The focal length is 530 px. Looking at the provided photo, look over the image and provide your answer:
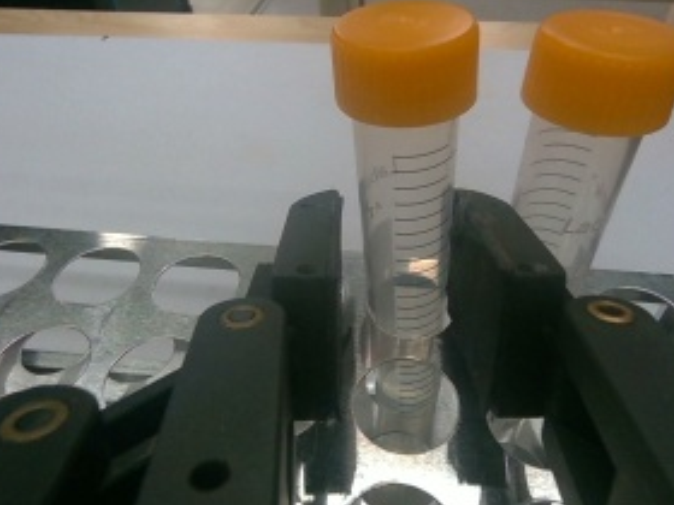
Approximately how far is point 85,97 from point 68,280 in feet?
0.833

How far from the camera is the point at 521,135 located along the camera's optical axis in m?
0.283

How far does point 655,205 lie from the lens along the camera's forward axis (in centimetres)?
23.7

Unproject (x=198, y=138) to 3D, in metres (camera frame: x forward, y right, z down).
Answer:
(0.292, -0.076, -0.063)

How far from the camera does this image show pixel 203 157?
0.915 ft

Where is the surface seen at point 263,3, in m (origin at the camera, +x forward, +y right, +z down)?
(2.324, -0.325, -1.114)

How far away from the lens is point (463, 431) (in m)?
0.080

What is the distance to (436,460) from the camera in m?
0.078

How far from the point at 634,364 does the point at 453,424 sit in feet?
0.100

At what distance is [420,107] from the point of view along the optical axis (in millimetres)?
65

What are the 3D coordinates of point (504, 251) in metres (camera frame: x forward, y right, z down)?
(0.074, 0.024, 0.000)

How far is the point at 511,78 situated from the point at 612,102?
28.6 centimetres

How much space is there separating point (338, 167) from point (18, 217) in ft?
0.503

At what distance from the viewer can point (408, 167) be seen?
0.073m

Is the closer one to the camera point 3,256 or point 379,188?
point 379,188

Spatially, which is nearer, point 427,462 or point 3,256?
point 427,462

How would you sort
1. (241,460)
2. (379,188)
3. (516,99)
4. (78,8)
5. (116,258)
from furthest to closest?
(78,8), (516,99), (116,258), (379,188), (241,460)

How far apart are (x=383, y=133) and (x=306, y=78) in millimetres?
287

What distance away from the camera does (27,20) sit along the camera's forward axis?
47.6cm

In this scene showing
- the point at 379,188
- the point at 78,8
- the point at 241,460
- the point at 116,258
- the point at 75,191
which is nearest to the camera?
the point at 241,460

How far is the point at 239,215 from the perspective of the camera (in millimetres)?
244

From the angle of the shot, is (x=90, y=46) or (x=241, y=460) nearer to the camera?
(x=241, y=460)

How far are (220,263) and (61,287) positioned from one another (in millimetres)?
35
